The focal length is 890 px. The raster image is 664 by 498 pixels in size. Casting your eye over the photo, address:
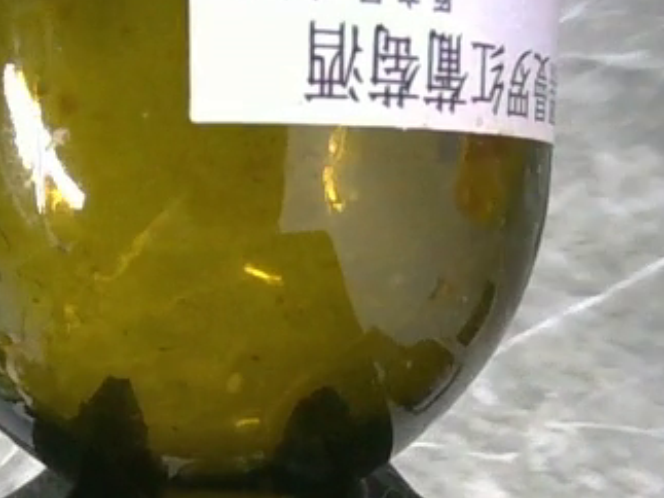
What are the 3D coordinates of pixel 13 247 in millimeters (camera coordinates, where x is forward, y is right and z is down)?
(82, -30, 0)

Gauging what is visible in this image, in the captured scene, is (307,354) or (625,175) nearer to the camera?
(307,354)

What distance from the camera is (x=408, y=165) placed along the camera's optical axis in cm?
8.3

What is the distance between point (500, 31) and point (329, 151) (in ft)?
0.073

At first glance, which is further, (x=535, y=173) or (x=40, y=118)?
(x=535, y=173)

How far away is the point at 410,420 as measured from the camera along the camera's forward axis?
0.100 m

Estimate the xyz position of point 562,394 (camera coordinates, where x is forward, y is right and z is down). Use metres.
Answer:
(0.359, 0.091, 0.058)

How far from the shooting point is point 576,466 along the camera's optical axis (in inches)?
13.92

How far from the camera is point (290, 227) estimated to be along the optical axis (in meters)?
0.081

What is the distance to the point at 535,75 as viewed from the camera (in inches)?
3.76

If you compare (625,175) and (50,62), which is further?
(625,175)

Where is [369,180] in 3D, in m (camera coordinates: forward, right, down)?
(0.082, 0.003, -0.006)

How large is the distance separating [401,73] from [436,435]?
30.1 cm

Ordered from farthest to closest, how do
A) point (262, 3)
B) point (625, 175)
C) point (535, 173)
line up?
point (625, 175) → point (535, 173) → point (262, 3)

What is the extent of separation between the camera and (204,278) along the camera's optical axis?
0.269 ft

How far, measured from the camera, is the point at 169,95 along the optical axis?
0.076 metres

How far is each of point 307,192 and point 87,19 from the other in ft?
0.078

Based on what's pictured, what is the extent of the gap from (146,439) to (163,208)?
2.4cm

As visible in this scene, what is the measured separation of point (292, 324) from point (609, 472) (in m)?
0.300

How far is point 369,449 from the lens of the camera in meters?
0.099

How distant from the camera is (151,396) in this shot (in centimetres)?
8.5

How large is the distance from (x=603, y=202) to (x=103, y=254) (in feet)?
1.035

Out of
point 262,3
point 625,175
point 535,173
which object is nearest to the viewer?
point 262,3
